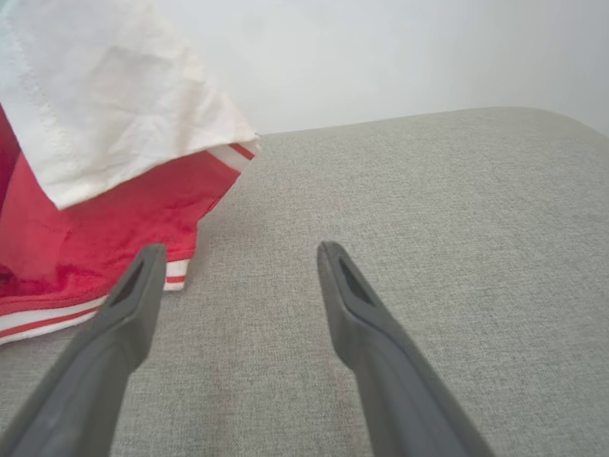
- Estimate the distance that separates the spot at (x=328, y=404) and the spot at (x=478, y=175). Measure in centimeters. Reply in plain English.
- Straight-line distance, the spot at (x=328, y=404) to the spot at (x=478, y=175): 23.0 centimeters.
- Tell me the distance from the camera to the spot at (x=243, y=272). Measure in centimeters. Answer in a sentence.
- The camera sees the spot at (x=243, y=272) at a depth of 22.9 centimeters.
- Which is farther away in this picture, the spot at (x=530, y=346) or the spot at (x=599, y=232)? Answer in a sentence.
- Of the pair the spot at (x=530, y=346) and the spot at (x=599, y=232), the one farther out is the spot at (x=599, y=232).
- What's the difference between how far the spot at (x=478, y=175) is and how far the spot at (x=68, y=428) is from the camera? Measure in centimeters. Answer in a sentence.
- The depth offset of the spot at (x=478, y=175) relative to the spot at (x=68, y=428) is 26.3 centimeters.
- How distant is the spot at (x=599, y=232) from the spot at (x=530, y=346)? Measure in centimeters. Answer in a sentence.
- A string stretched from the spot at (x=530, y=346) to the spot at (x=599, y=232) would measure 11.5 centimeters.
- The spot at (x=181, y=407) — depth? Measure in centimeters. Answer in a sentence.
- The z-distance from the camera to the spot at (x=181, y=407) is 16.4 centimeters.
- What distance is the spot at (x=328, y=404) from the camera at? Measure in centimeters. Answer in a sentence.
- The depth of the spot at (x=328, y=404) is 16.6 centimeters.
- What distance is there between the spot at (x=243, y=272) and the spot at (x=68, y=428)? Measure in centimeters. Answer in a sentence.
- Going straight from the spot at (x=243, y=272) to the spot at (x=68, y=428) covers 17.4 centimeters.
